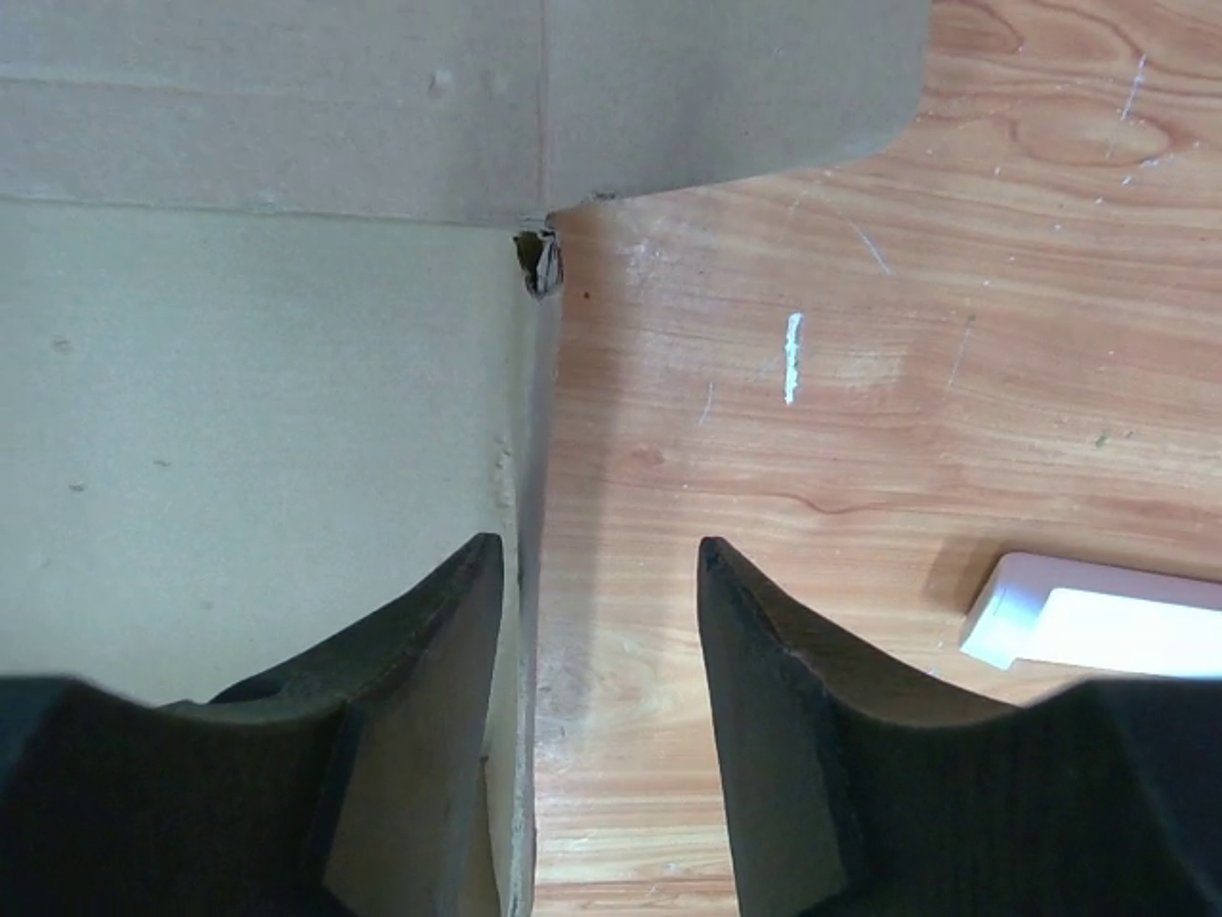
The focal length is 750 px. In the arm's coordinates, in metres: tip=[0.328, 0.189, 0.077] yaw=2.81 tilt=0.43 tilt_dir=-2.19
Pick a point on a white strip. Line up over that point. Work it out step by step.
White strip: pixel (795, 319)
Going straight down, the gripper lands at: (556, 448)
Gap right in the image ≈ 0.064 m
Gap up in the image ≈ 0.028 m
Image right, in the arm's axes = (cos(yaw), sin(yaw)) = (cos(2.81), sin(2.81)) = (-0.946, 0.326)
Image up, in the arm's axes = (-sin(yaw), cos(yaw)) = (-0.326, -0.946)
Move = gap right * image right + gap up * image up = 0.064 * (-0.946, 0.326) + 0.028 * (-0.326, -0.946) = (-0.070, -0.006) m
Goal = tip + move = (0.328, 0.189) + (-0.070, -0.006) = (0.258, 0.183) m
Distance to move = sqrt((-0.070)^2 + (-0.006)^2) = 0.070 m
Lined up to begin with (within 0.02 m)? 0.070 >= 0.02, so no
